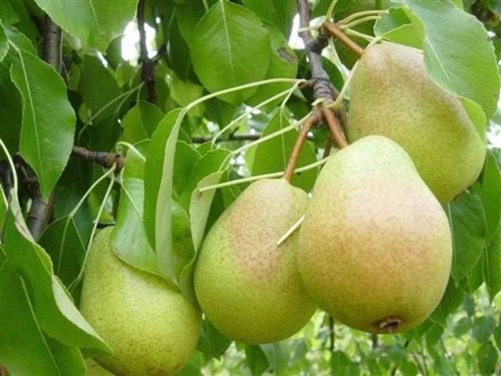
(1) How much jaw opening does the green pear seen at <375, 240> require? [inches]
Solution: roughly 2.7 inches
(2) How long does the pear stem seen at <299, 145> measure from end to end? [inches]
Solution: roughly 1.4 inches
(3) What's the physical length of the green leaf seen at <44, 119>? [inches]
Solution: roughly 3.0 inches
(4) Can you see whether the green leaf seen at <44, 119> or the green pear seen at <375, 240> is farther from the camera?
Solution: the green leaf
